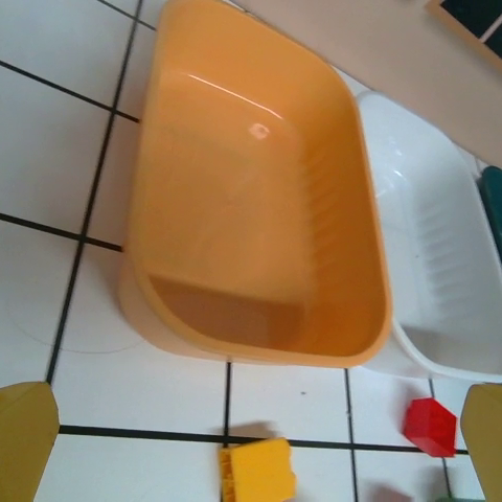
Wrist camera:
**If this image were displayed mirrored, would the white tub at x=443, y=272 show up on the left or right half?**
left

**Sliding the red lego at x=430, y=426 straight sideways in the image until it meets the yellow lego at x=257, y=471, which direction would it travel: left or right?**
left

